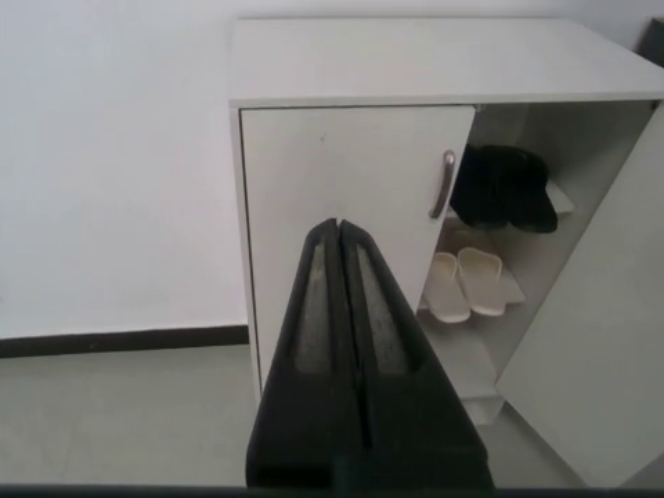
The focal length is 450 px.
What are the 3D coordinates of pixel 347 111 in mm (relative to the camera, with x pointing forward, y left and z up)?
(434, -14, 130)

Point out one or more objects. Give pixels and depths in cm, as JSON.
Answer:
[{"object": "closed door", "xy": [343, 194], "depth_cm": 49.9}]

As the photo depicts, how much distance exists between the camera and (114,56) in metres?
0.62

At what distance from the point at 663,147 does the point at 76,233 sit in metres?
0.88

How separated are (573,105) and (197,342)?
0.87m

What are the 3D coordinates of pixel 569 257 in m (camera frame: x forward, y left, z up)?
(0.695, -0.349, -0.014)

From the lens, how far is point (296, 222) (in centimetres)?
51.1

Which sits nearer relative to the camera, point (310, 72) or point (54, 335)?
point (310, 72)

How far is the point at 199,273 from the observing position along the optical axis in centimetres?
90.9

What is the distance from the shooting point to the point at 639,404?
65.0 centimetres

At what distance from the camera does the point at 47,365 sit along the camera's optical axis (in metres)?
0.98

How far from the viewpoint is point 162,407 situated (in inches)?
37.28

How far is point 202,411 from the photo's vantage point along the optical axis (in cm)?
94.8

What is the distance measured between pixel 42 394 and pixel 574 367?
103.4 centimetres

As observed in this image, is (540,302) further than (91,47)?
Yes

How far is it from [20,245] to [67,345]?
0.954 feet

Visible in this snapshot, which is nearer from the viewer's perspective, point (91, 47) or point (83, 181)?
point (91, 47)

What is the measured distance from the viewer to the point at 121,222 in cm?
79.6
